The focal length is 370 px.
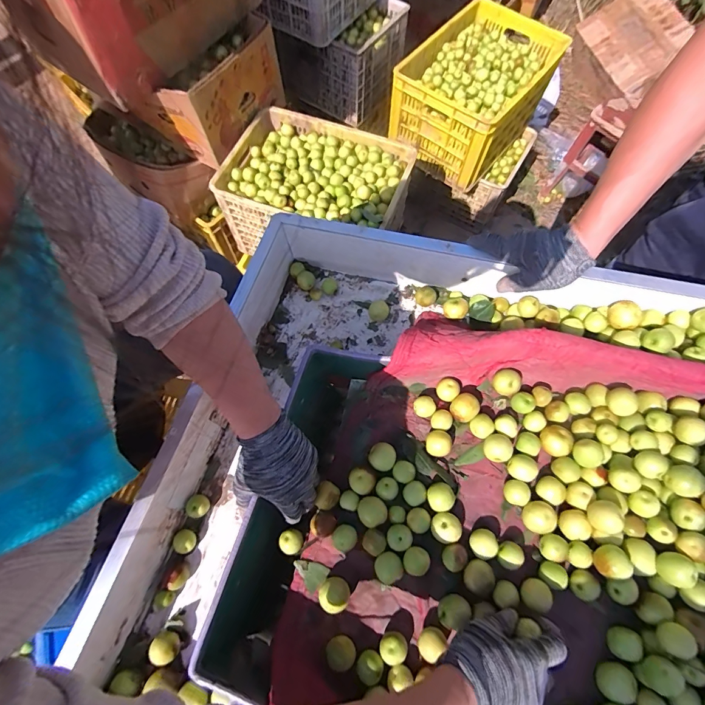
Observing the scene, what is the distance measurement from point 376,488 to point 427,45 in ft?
5.003

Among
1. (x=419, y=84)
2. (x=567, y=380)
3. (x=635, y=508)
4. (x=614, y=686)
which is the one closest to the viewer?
(x=614, y=686)

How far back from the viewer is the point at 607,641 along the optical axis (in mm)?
418

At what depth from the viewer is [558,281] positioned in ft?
1.582

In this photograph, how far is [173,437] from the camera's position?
458 millimetres

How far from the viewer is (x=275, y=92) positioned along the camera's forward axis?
3.588 ft

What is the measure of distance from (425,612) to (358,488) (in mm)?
165

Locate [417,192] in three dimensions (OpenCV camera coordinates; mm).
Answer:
(285, -706, 1647)

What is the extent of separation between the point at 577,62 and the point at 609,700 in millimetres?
2772

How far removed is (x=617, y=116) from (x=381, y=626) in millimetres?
1852

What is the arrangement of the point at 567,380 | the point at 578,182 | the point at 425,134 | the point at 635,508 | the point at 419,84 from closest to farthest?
the point at 635,508 < the point at 567,380 < the point at 419,84 < the point at 425,134 < the point at 578,182

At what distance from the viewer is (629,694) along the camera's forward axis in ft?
1.267

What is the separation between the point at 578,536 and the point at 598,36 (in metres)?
2.546

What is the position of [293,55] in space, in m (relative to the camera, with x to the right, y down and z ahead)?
(-0.216, -1.083, 1.361)

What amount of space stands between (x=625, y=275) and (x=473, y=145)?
0.886 metres

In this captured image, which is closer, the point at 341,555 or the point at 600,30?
the point at 341,555

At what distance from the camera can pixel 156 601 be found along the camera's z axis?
18.31 inches

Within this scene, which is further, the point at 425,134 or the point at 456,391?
the point at 425,134

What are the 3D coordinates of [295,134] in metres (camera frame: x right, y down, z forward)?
(-0.171, -0.650, 1.111)

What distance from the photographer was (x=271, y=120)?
110.1 cm

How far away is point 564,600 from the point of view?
460 mm

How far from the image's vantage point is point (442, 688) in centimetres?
32.2

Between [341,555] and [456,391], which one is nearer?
[341,555]
